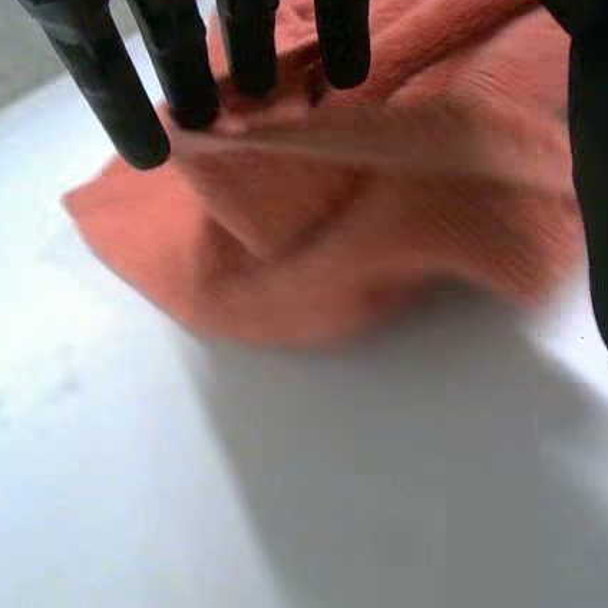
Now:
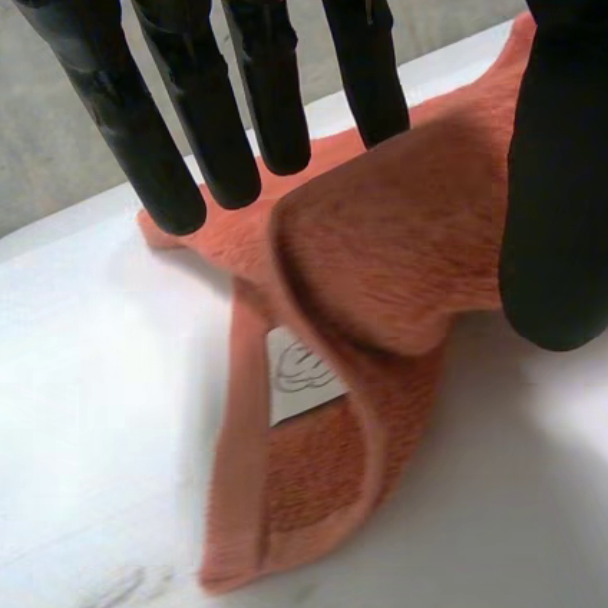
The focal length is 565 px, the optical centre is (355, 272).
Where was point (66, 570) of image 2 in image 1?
out of view
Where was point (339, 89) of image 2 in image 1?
[133, 32]
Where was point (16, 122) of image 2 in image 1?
out of view
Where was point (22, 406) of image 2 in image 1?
out of view
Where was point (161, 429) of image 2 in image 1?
out of view
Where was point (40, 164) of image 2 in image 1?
out of view
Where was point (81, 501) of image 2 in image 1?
out of view
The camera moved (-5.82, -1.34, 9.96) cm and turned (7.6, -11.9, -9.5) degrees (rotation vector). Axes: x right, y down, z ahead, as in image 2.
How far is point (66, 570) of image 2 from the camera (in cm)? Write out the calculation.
Match in image 1: out of view, so can't triangulate
Depth ≈ 15.7 cm
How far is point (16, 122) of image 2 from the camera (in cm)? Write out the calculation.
Match in image 1: out of view, so can't triangulate
Depth ≈ 60.3 cm
